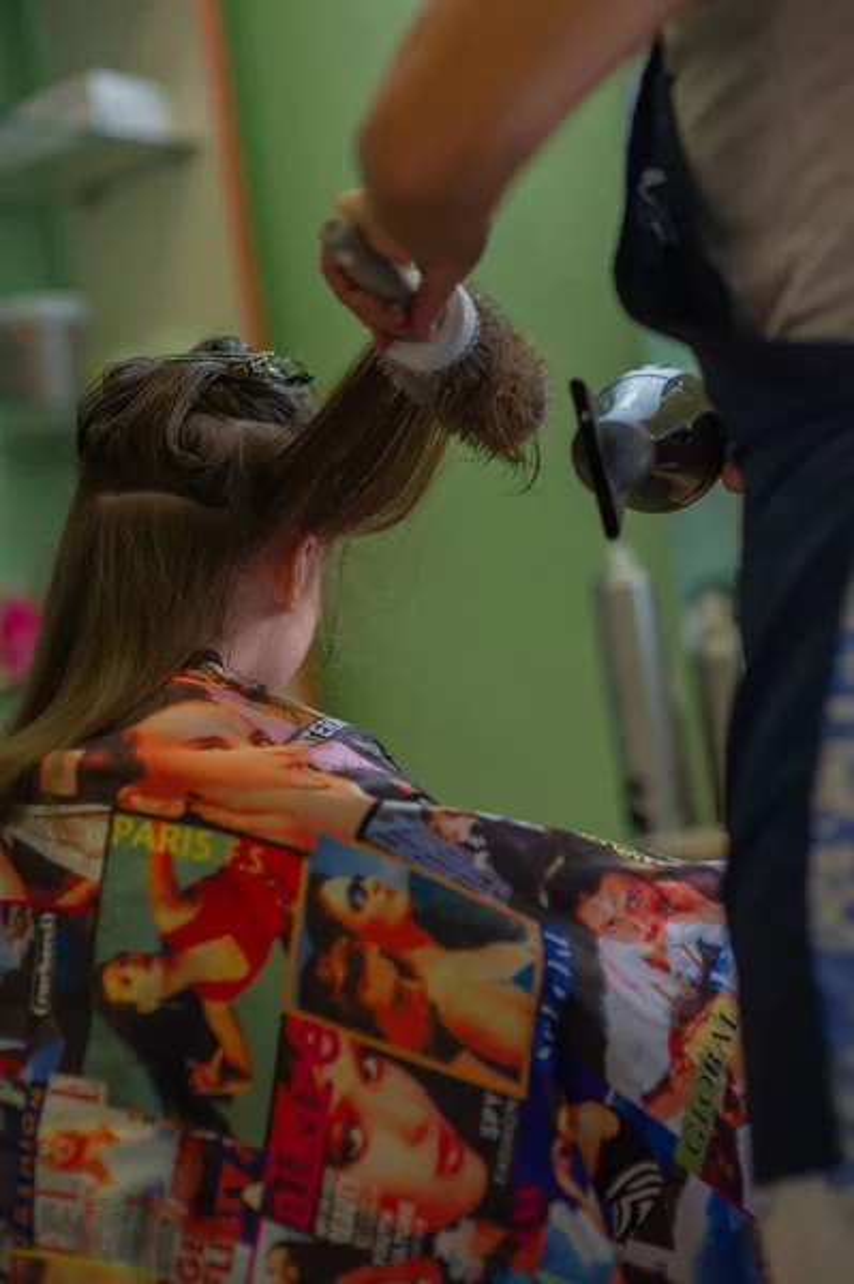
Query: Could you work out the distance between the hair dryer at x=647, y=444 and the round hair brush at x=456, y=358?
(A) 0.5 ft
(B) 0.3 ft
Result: A
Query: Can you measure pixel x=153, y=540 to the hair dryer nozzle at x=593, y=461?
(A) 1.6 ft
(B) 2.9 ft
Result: A
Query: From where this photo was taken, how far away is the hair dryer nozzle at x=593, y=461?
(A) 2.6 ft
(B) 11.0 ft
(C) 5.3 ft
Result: C
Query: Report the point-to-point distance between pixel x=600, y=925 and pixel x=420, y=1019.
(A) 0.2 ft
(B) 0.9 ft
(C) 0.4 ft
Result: C
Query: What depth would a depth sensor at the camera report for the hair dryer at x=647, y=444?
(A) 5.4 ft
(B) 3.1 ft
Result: A
